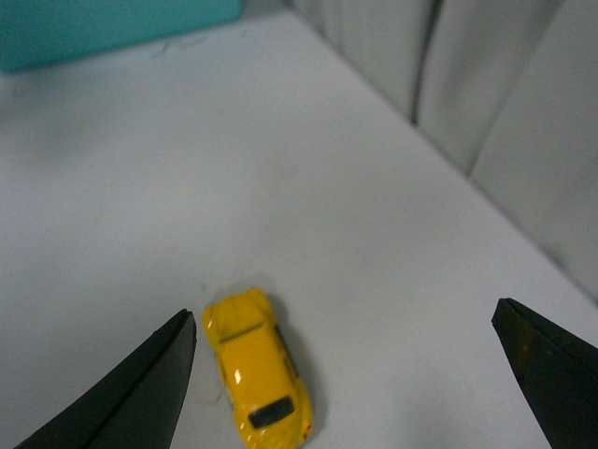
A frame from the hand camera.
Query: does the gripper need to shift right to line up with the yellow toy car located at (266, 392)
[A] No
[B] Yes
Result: A
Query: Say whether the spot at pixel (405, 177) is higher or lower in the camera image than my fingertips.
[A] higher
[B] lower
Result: A
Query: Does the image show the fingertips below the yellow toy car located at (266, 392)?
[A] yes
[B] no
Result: B
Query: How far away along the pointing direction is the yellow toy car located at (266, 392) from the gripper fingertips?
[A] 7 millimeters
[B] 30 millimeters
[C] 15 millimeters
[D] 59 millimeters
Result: D
